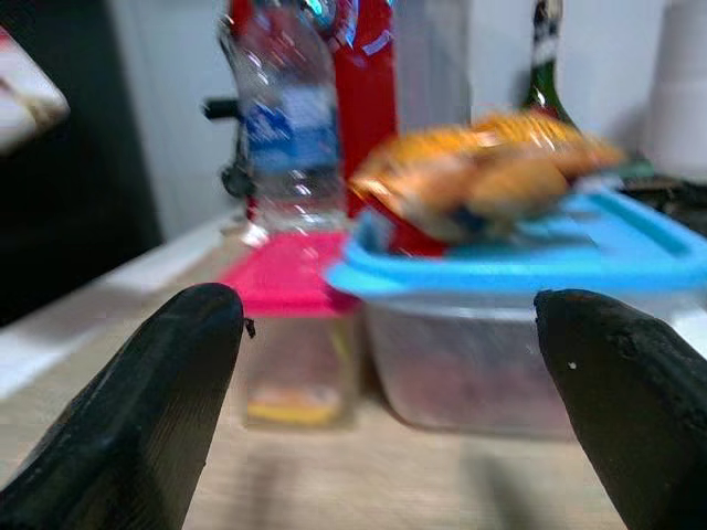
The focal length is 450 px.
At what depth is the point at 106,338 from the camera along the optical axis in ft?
0.84

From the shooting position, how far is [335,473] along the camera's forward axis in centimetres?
15.6

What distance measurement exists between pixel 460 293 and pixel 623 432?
72 millimetres

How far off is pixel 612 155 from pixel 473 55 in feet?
1.48

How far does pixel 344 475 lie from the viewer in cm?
15.5

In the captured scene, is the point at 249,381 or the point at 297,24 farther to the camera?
the point at 297,24

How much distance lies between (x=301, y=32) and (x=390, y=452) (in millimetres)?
244

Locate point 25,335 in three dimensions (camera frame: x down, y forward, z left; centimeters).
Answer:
(4.6, 26.9, 19.6)

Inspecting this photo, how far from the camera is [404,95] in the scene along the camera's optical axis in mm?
412

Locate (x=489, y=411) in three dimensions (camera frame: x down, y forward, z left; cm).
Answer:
(5.6, 16.4, -5.1)

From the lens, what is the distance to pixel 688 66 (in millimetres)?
375

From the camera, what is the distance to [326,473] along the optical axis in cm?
15.6

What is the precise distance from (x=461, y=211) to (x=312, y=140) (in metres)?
0.15

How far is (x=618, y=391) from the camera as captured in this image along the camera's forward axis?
0.235 ft

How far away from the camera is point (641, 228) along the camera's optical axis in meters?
0.18

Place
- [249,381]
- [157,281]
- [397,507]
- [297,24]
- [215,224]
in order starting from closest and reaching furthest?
1. [397,507]
2. [249,381]
3. [297,24]
4. [157,281]
5. [215,224]

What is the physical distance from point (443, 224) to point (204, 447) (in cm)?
10.8

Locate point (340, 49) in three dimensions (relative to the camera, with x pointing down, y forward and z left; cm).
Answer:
(-18.1, 38.4, 0.9)

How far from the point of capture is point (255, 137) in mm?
280

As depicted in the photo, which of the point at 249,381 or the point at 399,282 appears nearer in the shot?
the point at 399,282

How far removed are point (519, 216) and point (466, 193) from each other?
23 mm

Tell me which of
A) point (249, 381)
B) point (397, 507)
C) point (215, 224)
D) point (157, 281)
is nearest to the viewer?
point (397, 507)

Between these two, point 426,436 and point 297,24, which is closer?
point 426,436
